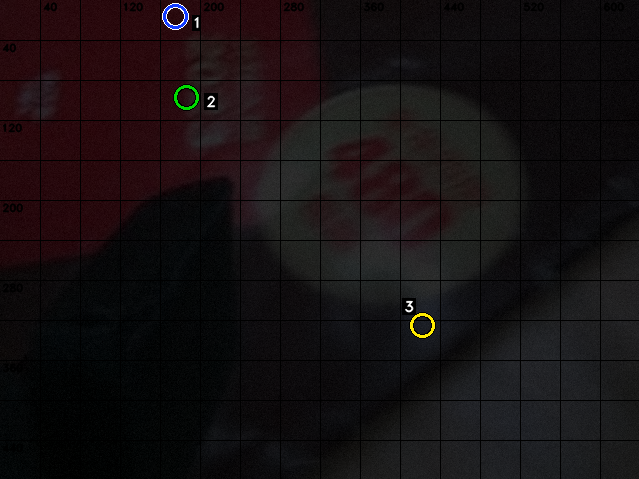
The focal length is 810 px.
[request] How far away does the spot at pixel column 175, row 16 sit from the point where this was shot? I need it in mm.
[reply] 157 millimetres
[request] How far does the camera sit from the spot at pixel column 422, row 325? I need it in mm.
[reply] 123 millimetres
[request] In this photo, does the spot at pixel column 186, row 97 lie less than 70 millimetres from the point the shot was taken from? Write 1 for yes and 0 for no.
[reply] 0
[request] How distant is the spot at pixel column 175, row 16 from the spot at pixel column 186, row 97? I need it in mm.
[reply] 20 millimetres
